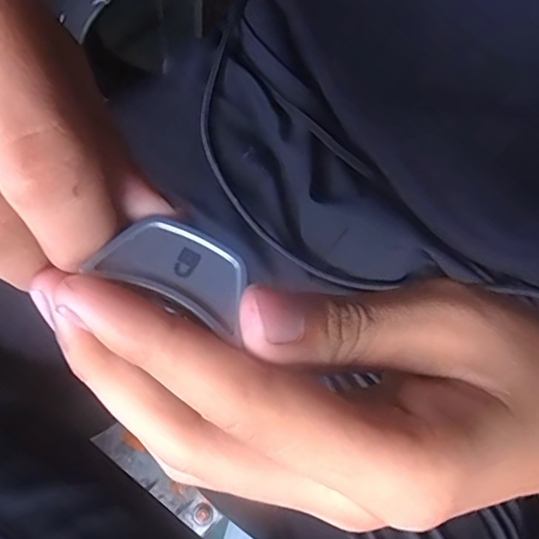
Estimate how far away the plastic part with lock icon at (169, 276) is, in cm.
12.2
